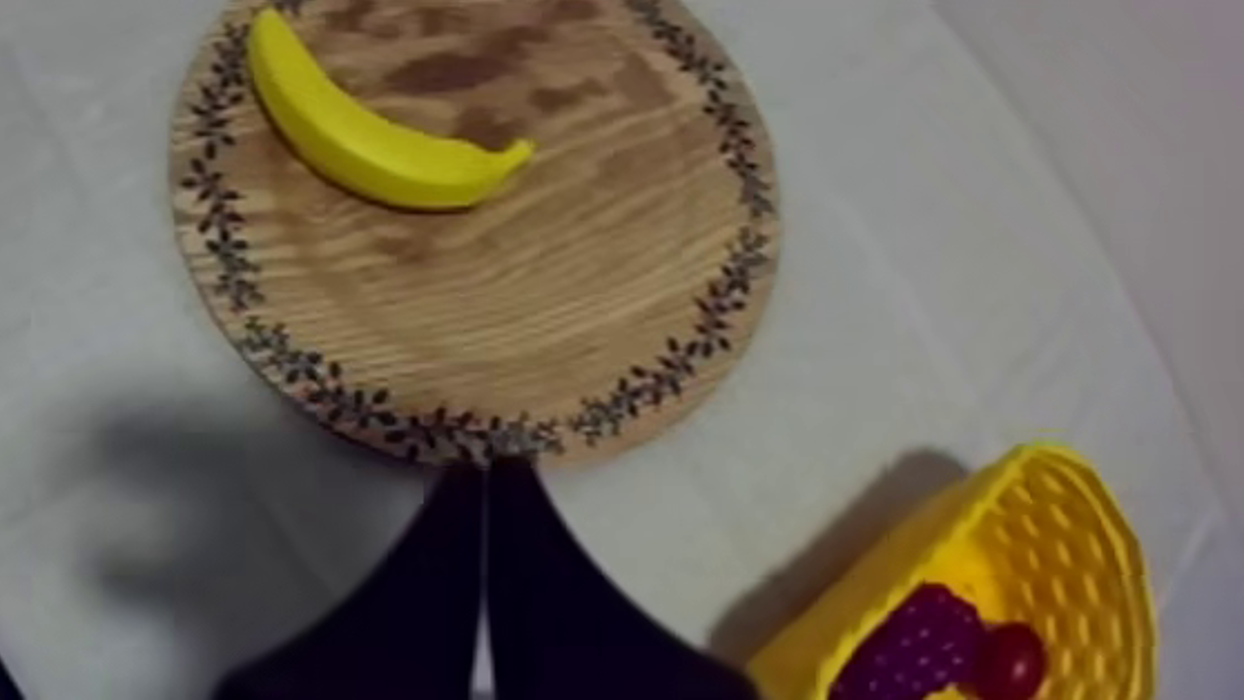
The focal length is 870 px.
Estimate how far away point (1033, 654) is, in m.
0.367
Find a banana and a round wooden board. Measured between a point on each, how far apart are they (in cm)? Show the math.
Banana: pixel (409, 168), depth ~ 37.0 cm
Round wooden board: pixel (522, 326), depth ~ 39.2 cm
Offset across the image ~ 8.5 cm
Depth offset = 39.2 - 37.0 = 2.2 cm
Straight-line distance = sqrt(offset across the image**2 + depth offset**2) = sqrt(8.5**2 + 2.2**2) = 8.8 cm
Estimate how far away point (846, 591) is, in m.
0.330
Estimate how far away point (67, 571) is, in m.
0.311
